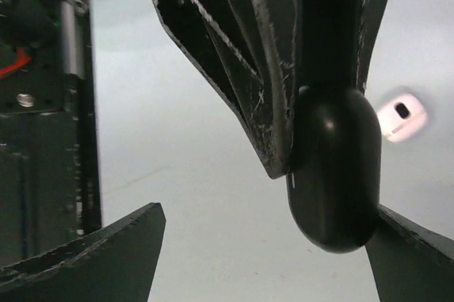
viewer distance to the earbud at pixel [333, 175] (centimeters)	11.4
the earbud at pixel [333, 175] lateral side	right
